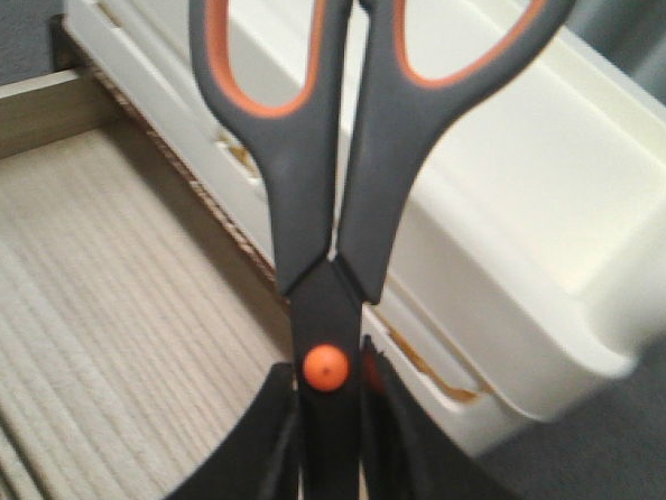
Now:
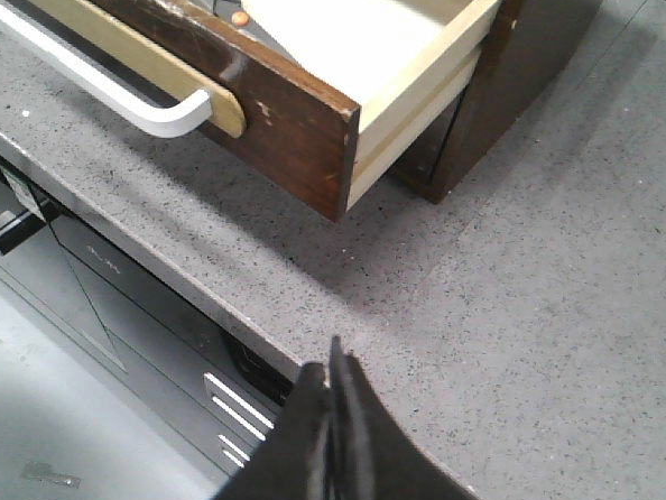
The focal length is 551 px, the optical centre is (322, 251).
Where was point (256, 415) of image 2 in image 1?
out of view
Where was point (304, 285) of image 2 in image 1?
out of view
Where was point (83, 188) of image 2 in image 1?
out of view
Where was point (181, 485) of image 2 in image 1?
out of view
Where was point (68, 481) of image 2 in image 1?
out of view
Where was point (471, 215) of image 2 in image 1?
out of view
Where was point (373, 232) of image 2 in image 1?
out of view
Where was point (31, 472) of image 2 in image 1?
out of view
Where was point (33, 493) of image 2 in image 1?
out of view
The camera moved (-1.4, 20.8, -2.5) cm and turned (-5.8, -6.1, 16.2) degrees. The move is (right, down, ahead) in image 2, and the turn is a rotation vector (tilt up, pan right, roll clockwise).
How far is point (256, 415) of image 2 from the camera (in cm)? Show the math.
Match in image 1: out of view, so can't triangulate
Estimated depth ~ 56.8 cm
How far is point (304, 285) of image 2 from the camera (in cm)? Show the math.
Match in image 1: out of view, so can't triangulate
Estimated depth ~ 39.1 cm
